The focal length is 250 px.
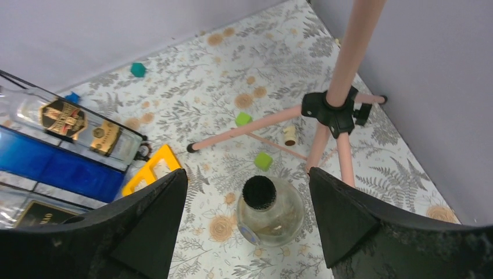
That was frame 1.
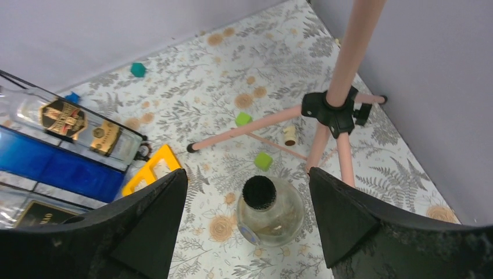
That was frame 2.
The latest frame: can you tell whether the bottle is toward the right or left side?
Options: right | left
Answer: left
